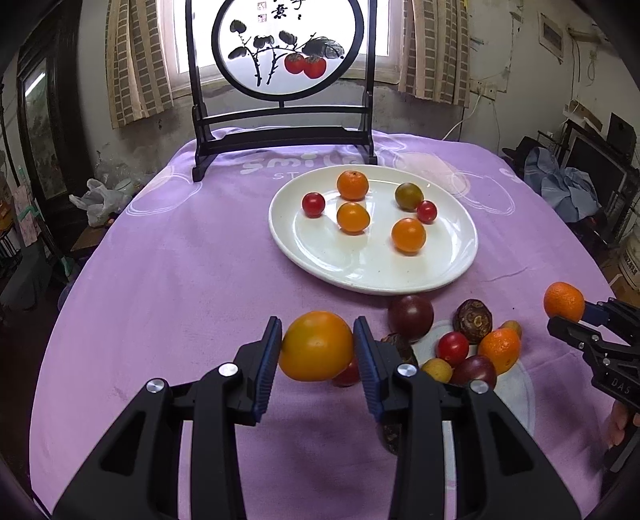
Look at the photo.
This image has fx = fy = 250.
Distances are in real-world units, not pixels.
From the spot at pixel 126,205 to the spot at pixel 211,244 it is 968 millimeters.
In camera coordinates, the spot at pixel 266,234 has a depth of 295 millimeters.
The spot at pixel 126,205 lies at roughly 854 millimeters from the camera.
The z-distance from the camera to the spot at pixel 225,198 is 353 millimeters.
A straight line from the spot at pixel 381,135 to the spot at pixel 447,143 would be 189 millimeters long.
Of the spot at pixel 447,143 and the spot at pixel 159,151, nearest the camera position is the spot at pixel 447,143.
